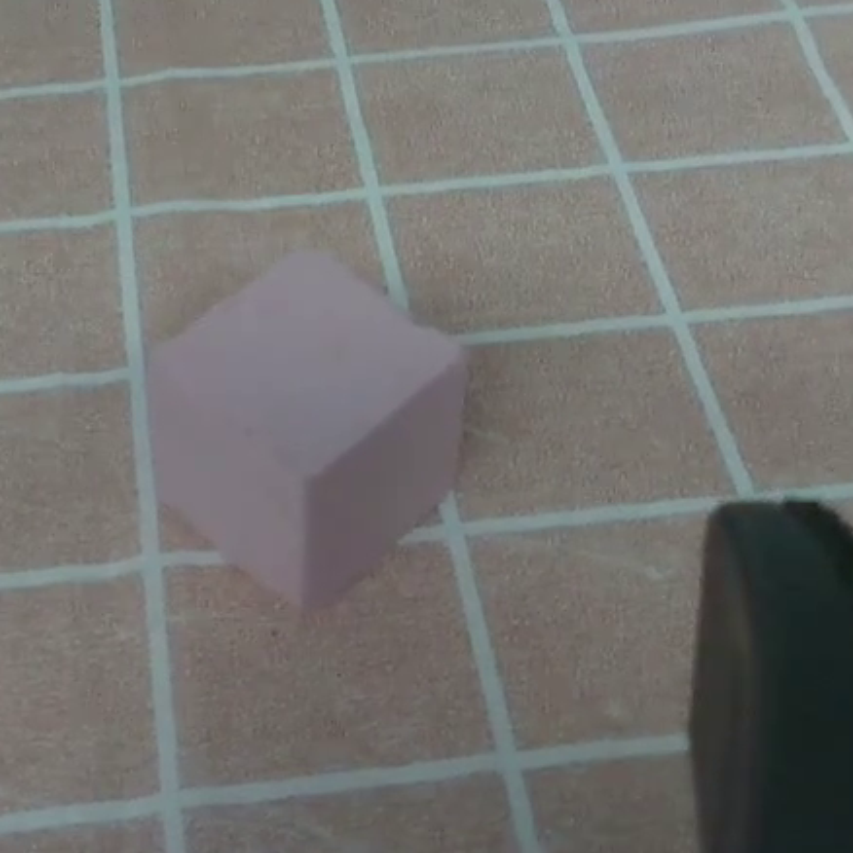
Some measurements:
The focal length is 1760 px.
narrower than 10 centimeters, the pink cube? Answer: yes
